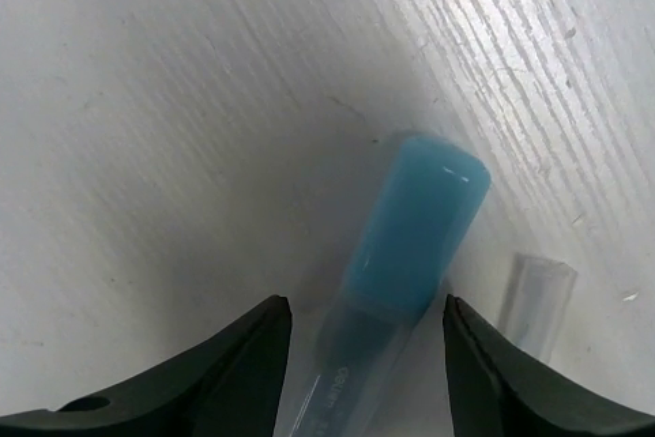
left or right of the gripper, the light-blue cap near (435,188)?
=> right
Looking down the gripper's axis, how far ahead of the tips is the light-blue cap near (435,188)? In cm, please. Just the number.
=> 1.5
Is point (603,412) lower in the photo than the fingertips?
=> yes
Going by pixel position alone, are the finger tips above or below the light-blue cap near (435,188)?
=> below
